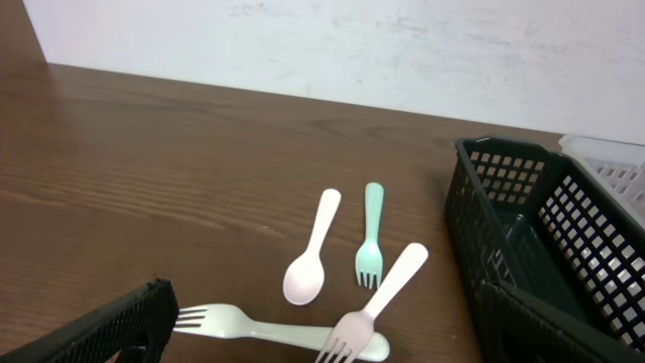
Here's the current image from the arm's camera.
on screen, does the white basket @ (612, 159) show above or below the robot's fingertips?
above
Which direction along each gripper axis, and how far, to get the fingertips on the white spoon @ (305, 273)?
left by 1.6 centimeters, then down by 12.2 centimeters, then forward by 14.7 centimeters
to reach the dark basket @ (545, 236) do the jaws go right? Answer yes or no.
yes
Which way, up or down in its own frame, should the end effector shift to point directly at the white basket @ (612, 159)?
down
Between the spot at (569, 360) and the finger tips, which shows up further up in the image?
the finger tips
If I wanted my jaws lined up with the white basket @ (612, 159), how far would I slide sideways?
right by 33.6 centimeters
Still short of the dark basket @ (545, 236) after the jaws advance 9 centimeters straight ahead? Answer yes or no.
yes
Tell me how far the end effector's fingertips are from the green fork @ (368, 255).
22.1 centimeters
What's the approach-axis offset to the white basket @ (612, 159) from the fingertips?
28.1 centimeters
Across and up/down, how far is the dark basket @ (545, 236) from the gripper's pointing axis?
right by 24.0 centimeters, then down by 13.6 centimeters
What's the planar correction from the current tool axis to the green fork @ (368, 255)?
right by 4.1 centimeters, then down by 12.6 centimeters
